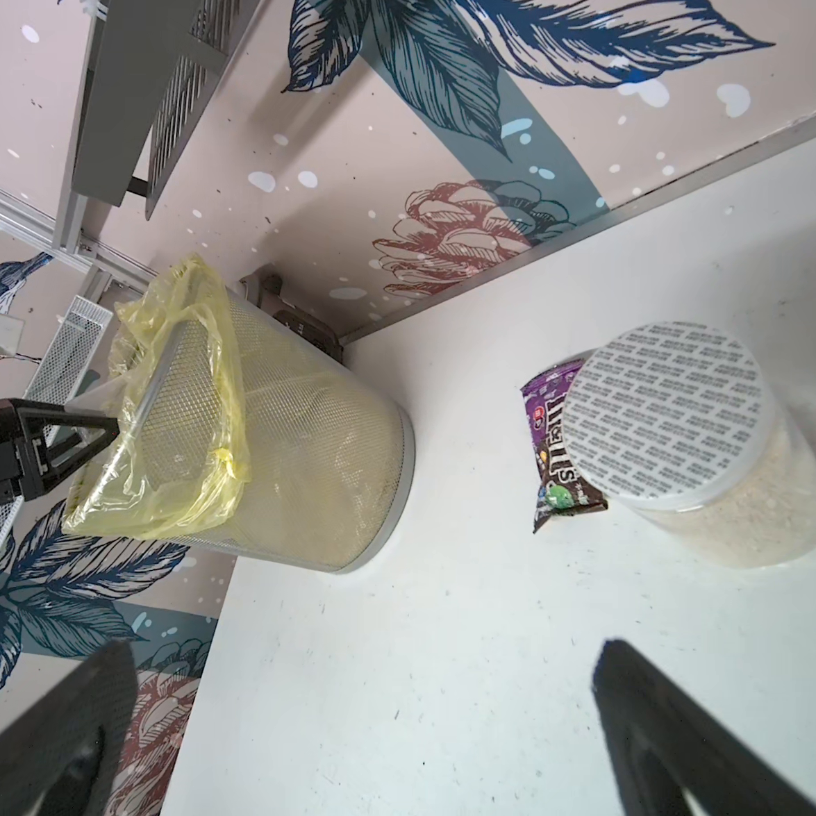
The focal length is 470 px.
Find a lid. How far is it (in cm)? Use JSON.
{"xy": [671, 404], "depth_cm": 20.6}
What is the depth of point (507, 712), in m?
0.34
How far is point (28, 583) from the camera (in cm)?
67.2
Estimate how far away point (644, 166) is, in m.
0.42
